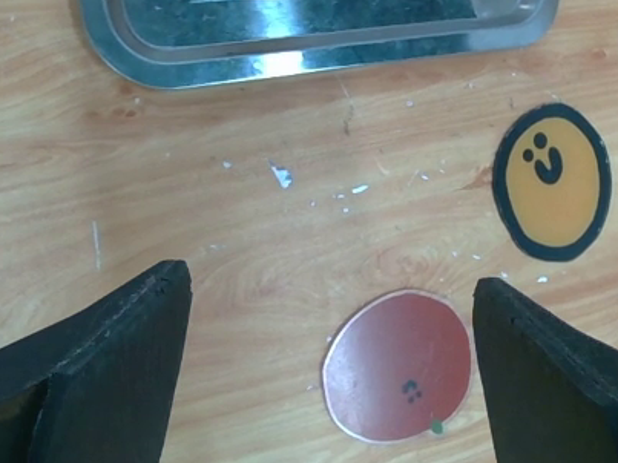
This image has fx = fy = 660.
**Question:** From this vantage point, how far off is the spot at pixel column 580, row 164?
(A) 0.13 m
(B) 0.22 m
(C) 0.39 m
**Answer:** (C)

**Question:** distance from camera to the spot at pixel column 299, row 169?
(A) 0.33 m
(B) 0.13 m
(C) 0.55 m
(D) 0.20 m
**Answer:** (A)

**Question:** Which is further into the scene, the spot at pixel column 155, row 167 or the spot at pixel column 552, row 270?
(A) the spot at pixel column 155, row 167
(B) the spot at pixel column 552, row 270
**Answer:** (B)

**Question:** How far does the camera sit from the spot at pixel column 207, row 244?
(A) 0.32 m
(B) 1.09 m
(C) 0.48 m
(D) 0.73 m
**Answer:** (A)

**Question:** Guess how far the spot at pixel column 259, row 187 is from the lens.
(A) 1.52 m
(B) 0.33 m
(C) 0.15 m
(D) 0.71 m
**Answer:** (B)

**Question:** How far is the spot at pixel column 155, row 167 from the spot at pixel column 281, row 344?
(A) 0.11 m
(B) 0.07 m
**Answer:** (A)

